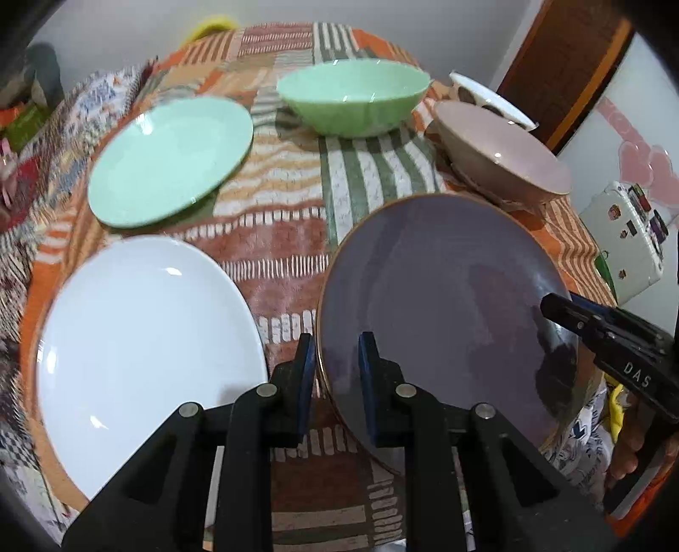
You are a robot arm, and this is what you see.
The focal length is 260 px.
sensor-to-purple plate @ (446, 306) distance (mm)	152
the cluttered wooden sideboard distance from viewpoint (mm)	not in the image
white plate in frame	true
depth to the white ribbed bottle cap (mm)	no white ribbed bottle cap visible
the white spotted bowl depth estimate (mm)	299
depth to the pink bowl (mm)	232
